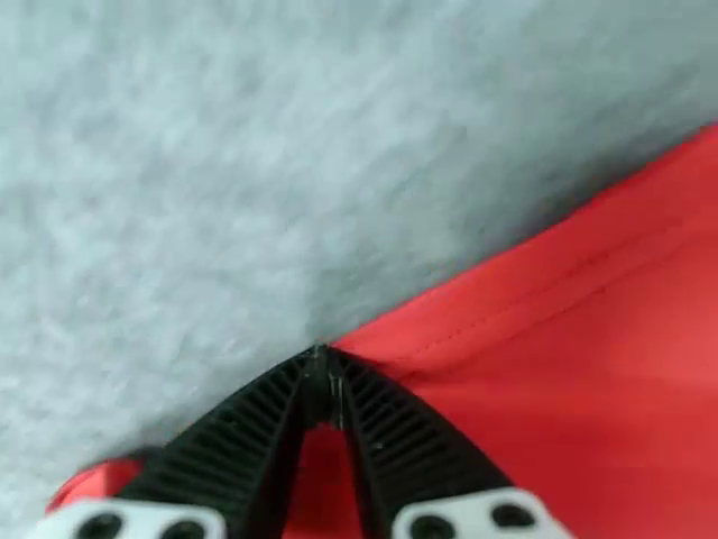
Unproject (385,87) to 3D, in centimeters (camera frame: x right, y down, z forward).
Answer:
(0.6, -2.8, 8.1)

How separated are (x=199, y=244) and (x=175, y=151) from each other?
2.0 centimetres

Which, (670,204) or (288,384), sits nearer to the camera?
(670,204)

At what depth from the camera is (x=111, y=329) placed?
0.120 metres

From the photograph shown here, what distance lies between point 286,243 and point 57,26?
0.168 feet

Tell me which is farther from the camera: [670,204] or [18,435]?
[18,435]

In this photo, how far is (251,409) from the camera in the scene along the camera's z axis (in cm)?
9.9

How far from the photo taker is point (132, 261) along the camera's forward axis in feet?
0.350

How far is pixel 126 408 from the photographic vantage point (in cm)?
13.7

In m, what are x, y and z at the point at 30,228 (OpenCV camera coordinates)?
(-0.064, -0.007, 0.104)

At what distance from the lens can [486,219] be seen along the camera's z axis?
0.093m

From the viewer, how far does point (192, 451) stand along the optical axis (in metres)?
0.088

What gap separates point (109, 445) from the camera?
0.150 metres

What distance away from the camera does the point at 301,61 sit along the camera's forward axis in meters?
0.080

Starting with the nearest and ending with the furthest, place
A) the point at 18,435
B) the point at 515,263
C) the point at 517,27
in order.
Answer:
the point at 517,27
the point at 515,263
the point at 18,435

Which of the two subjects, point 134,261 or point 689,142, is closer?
point 689,142

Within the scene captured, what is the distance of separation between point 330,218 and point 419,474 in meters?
0.047

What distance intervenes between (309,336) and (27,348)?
0.072m

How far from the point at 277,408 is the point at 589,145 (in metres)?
0.073

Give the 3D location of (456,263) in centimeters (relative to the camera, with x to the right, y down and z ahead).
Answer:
(2.1, 0.0, 9.9)

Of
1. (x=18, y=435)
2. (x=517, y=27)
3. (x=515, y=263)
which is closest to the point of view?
(x=517, y=27)

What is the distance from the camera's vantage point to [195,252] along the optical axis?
10.4 centimetres

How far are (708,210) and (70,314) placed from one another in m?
0.130
